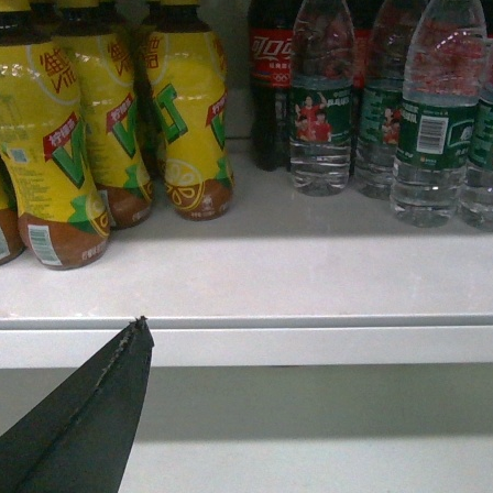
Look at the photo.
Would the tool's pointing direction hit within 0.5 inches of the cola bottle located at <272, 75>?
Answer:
no
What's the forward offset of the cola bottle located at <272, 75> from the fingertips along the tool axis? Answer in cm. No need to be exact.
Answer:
42 centimetres
